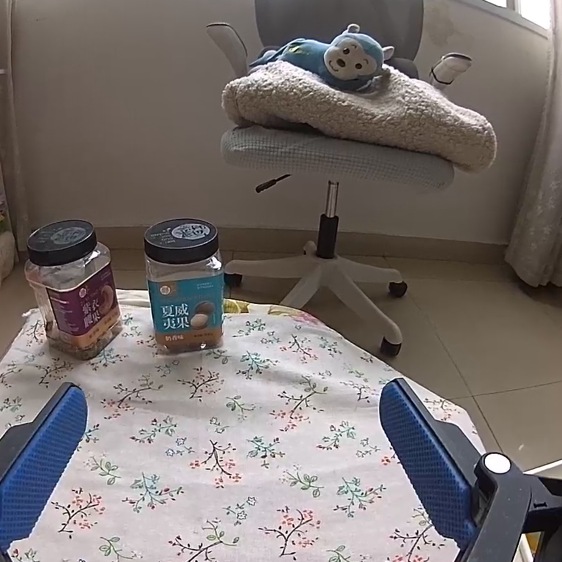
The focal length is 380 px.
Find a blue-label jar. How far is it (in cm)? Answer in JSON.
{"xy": [186, 295], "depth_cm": 45.7}
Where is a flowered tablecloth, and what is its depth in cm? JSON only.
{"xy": [217, 496], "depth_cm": 31.8}
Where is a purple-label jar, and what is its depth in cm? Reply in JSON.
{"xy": [76, 295], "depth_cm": 43.4}
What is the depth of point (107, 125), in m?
1.19
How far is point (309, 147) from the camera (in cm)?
63.9
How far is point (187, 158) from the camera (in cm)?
126.7
